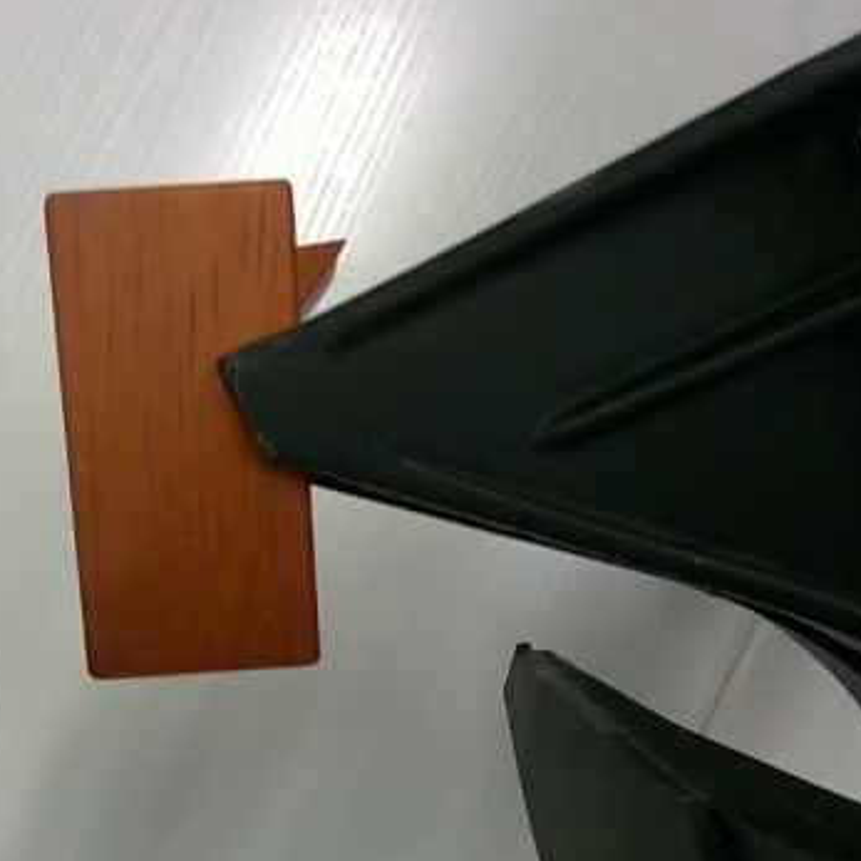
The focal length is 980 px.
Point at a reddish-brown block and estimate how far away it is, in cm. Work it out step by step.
Pixel: (182, 428)
Endpoints: (168, 189), (196, 670)
Size in pixels = √((196 − 168)² + (670 − 189)²) = 482 px
Physical size ≈ 5.8 cm
Depth = focal length × physical size / size in pixels = 980 × 5.8 / 482 = 11.8 cm
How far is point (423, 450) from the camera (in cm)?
11.1
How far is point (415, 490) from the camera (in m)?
0.112
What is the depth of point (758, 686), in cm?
37.9
